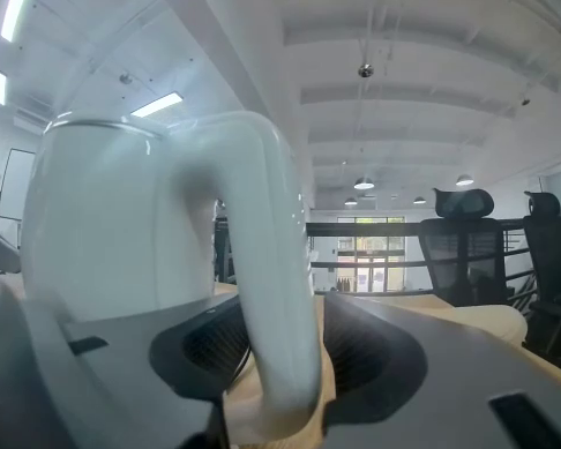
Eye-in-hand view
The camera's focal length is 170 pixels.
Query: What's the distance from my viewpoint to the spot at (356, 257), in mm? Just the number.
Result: 6592
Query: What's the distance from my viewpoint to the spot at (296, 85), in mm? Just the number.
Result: 2746
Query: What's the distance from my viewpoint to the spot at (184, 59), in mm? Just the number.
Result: 1964
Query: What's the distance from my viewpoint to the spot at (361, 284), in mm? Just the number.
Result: 6787
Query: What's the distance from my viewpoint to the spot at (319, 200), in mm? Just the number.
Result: 6816
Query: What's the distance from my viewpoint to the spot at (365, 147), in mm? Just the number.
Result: 4417
